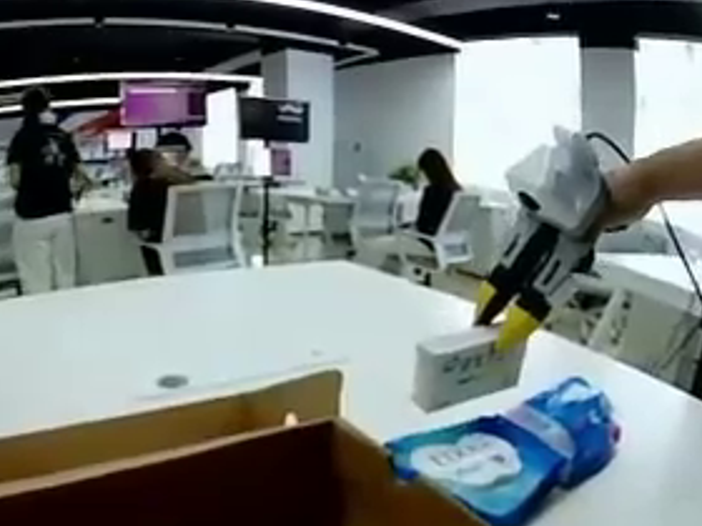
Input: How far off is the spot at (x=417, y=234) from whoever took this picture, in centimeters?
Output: Around 362.8 cm.
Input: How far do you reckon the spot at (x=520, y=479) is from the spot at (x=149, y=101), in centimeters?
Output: About 342.7 cm.
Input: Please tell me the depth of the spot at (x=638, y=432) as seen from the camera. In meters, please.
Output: I'd estimate 0.585 m.
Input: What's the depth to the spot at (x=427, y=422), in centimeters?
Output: 56.2 cm, roughly.
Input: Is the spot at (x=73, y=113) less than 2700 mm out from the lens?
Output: no
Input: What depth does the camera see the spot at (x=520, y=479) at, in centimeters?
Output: 40.8 cm from the camera.
